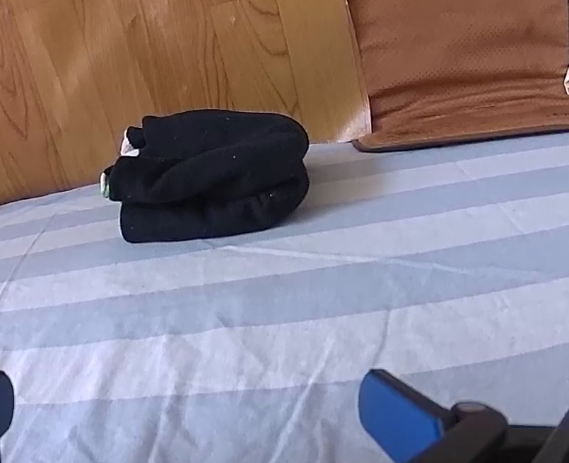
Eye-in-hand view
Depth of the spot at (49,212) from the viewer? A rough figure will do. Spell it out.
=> Sixty-three centimetres
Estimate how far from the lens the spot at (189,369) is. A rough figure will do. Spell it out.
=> Thirty-one centimetres
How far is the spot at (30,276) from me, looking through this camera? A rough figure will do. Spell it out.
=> Forty-six centimetres
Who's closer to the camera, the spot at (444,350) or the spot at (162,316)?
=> The spot at (444,350)
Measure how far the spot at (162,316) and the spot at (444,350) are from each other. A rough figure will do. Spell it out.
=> Nineteen centimetres
